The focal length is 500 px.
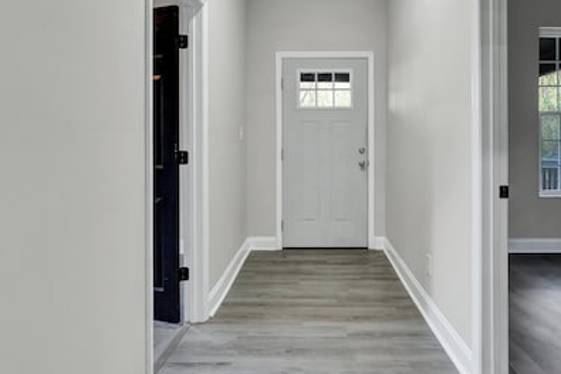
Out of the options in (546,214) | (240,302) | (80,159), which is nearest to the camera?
(80,159)

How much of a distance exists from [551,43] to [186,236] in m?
4.16

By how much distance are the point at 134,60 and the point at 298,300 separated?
2162mm

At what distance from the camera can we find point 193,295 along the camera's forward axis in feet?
10.4

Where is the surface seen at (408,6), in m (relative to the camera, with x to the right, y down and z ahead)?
(0.99, -1.39, 3.75)

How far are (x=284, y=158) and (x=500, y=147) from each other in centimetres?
316

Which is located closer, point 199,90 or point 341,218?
point 199,90

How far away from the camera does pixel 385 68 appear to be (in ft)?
16.2

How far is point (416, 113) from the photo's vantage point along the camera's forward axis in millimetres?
3442

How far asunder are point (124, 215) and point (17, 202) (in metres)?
0.68

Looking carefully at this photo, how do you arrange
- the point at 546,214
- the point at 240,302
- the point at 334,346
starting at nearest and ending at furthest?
the point at 334,346 → the point at 240,302 → the point at 546,214

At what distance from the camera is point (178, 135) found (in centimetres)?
315

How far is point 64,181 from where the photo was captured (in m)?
1.45

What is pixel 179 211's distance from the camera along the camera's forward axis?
3.17 metres

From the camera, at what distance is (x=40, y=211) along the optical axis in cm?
133

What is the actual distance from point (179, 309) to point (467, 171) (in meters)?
1.92

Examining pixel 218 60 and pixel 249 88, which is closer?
pixel 218 60

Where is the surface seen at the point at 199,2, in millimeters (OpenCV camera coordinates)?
(-490, -1127, 3042)

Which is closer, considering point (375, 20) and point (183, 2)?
point (183, 2)

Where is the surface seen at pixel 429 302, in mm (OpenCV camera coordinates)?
(913, 697, 3075)

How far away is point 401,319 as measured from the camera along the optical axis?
3163mm

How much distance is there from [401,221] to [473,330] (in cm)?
193

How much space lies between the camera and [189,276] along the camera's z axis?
10.4 ft
